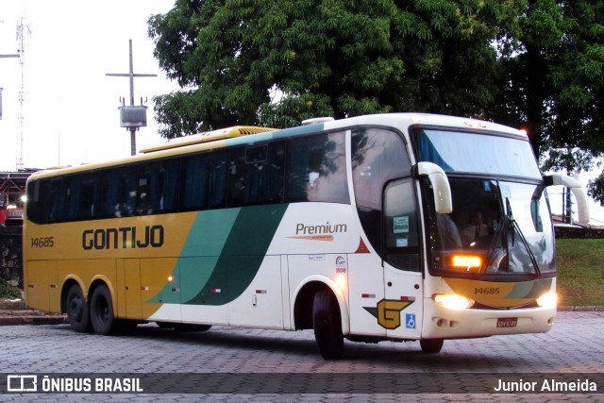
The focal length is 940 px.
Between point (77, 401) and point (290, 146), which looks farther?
point (290, 146)

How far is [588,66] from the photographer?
26.7m

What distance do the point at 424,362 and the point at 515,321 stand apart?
139cm

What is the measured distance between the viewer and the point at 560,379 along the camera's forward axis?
10312 mm

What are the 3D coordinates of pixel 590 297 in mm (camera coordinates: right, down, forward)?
(7318, 2443, 23984)

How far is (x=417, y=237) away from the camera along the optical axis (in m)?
11.8

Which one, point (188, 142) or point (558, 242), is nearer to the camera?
point (188, 142)

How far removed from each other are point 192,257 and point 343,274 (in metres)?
4.06

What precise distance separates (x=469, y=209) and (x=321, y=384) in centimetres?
316

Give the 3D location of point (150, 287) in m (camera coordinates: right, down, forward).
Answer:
(-2.76, 1.57, 17.23)

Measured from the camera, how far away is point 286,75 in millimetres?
24766

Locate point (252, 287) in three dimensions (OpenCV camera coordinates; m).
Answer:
(-0.77, 1.33, 14.64)

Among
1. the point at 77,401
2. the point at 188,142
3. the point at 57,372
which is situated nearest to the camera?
the point at 77,401

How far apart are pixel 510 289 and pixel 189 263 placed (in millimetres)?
6190

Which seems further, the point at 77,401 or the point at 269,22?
the point at 269,22

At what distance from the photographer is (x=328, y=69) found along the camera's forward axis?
24.5 m

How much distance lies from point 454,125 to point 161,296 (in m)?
6.84

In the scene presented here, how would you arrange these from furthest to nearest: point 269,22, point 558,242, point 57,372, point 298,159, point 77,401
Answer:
1. point 558,242
2. point 269,22
3. point 298,159
4. point 57,372
5. point 77,401

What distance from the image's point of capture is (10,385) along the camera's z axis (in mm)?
10289

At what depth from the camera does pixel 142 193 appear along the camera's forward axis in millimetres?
17594

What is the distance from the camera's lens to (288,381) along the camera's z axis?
10609 millimetres

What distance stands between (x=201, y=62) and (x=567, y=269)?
1197cm

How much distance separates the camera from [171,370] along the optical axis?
11836 mm
